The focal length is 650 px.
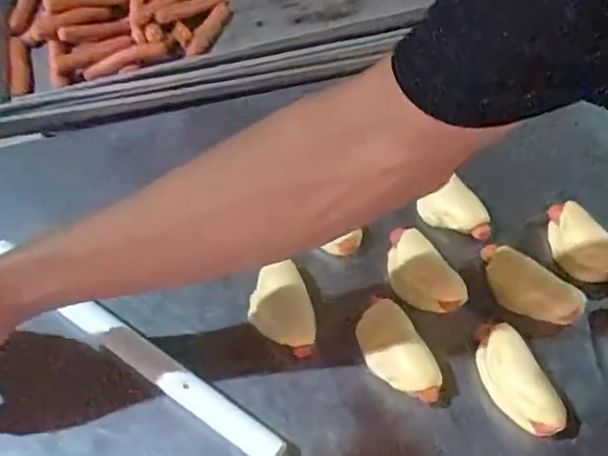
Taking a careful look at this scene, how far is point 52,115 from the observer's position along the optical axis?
657mm

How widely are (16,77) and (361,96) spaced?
53.0 cm

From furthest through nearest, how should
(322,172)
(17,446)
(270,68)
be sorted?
(270,68) > (17,446) > (322,172)

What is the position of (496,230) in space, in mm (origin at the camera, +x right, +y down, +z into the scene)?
(176, 3, 581)

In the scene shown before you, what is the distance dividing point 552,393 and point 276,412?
0.652 ft

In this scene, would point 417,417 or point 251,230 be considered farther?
point 417,417

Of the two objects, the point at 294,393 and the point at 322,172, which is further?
the point at 294,393

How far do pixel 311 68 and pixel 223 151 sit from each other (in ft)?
1.179

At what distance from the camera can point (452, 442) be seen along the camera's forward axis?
1.521ft

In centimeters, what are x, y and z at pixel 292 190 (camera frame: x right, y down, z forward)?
(-0.6, -2.2, 36.7)

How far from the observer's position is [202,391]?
1.550ft

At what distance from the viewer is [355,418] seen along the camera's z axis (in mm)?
473

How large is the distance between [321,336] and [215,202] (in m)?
0.173

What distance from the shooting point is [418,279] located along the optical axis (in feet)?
1.705

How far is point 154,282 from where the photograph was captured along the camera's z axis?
40.4 cm

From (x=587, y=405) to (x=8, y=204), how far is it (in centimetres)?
51.9

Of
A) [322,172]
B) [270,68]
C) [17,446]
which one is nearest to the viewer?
[322,172]

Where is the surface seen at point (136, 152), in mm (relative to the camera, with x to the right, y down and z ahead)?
(-170, -77, 665)

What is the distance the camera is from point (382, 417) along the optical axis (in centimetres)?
47.4

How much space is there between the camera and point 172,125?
2.249ft

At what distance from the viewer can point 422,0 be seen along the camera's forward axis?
2.468ft

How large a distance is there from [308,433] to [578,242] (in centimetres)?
27.9

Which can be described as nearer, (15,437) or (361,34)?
(15,437)
